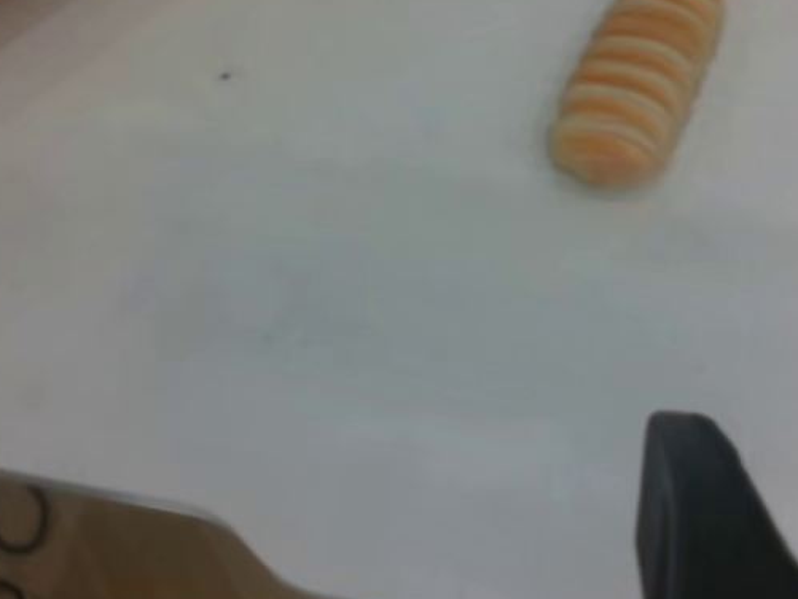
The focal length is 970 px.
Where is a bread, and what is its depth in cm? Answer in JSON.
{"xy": [636, 72], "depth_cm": 49.1}
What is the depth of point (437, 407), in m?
0.448
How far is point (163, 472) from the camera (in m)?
0.439
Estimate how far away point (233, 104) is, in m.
0.541
